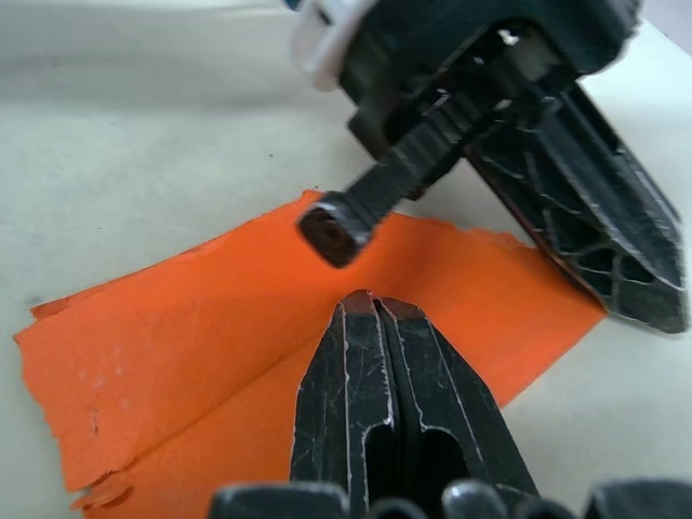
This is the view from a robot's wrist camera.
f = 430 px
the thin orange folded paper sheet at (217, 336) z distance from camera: 96 millimeters
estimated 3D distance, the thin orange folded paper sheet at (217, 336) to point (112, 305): 24 millimeters
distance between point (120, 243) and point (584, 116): 106 millimeters
